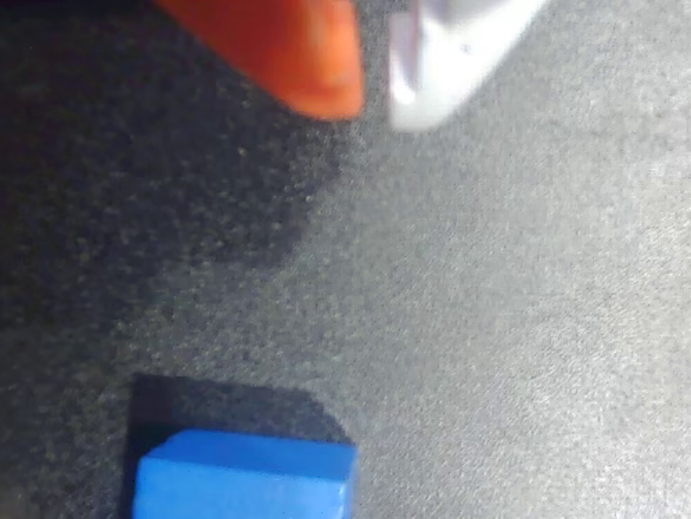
### Give a pixel on a dark grey table, and its distance along the optical axis in centimeters. If it isn't there, say 'n/a'.
579,325, 15.4 cm

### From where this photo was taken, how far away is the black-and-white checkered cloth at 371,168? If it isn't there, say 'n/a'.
n/a

